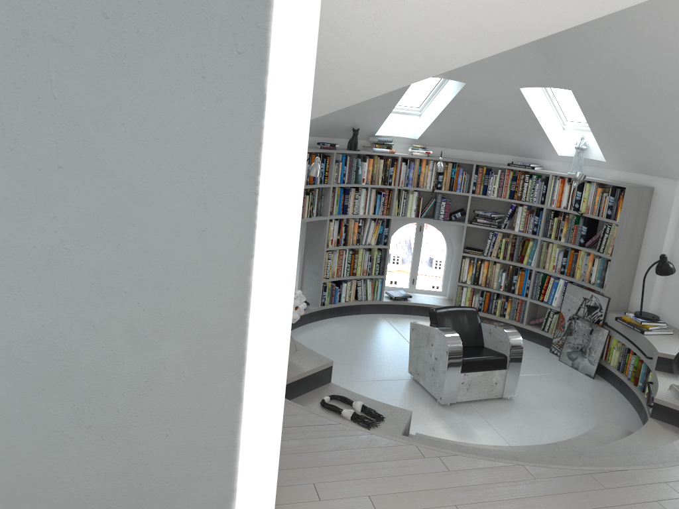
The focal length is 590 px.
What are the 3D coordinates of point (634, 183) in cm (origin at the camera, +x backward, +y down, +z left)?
(-637, -57, -320)

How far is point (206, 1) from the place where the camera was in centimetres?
188

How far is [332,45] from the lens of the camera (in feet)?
10.2

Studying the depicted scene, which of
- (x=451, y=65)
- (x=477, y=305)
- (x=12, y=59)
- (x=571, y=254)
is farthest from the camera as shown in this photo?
(x=477, y=305)

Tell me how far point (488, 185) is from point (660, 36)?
10.6 ft

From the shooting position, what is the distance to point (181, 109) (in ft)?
6.34

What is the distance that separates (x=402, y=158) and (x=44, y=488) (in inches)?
237

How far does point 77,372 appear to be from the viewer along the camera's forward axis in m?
2.03

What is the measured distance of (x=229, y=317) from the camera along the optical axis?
2142 millimetres

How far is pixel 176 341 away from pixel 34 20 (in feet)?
3.70

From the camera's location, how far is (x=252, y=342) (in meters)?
2.19

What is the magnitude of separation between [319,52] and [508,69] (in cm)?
334

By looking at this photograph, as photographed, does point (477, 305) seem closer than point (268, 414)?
No

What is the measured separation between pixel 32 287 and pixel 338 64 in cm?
206

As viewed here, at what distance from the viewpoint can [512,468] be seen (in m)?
3.21

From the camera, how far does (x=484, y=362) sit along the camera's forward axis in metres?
5.35

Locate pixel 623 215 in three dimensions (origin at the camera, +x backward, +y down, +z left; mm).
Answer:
(-6120, -220, -2958)

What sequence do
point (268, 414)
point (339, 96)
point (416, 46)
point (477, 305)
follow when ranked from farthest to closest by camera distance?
point (477, 305)
point (339, 96)
point (416, 46)
point (268, 414)

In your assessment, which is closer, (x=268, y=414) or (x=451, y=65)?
(x=268, y=414)

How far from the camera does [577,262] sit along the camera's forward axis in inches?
265

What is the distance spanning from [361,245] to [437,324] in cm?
188

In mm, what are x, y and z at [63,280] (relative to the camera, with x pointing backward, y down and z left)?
(-1950, 143, 914)

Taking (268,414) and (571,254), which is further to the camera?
(571,254)
